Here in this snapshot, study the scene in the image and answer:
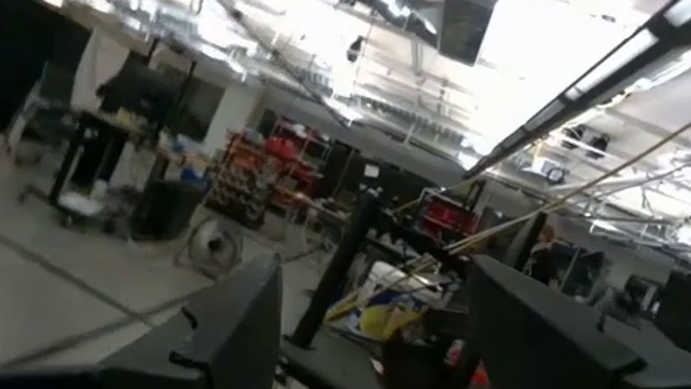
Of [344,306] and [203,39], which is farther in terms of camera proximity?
[203,39]

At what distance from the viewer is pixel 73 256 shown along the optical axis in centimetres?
339.6

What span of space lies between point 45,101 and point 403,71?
3.750 meters

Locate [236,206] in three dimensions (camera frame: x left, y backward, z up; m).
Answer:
(1.256, -5.471, -0.135)

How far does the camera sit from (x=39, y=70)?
507.5 cm

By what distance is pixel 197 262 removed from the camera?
4.229 metres

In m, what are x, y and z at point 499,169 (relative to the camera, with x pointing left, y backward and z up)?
(-1.571, -4.925, 0.257)

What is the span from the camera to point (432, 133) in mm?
5105

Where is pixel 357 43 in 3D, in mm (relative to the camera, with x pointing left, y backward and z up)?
(-117, -4839, 1527)

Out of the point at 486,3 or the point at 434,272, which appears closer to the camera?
the point at 434,272

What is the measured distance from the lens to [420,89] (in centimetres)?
495.0

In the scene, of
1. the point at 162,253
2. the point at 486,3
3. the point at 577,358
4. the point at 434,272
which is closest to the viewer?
the point at 577,358

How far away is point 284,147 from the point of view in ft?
17.908

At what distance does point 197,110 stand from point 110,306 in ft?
9.207

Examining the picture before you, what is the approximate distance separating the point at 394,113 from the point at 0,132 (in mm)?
4207

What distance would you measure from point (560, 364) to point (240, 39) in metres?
5.487

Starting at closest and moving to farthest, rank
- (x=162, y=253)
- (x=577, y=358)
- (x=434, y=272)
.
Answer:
(x=577, y=358) < (x=434, y=272) < (x=162, y=253)

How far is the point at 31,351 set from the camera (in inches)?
88.37

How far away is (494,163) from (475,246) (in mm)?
3842

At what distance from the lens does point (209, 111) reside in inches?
207.26

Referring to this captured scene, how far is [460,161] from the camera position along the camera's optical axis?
5.138 m

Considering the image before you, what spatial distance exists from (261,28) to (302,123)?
1.110 m

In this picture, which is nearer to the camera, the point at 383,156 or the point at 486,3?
the point at 486,3
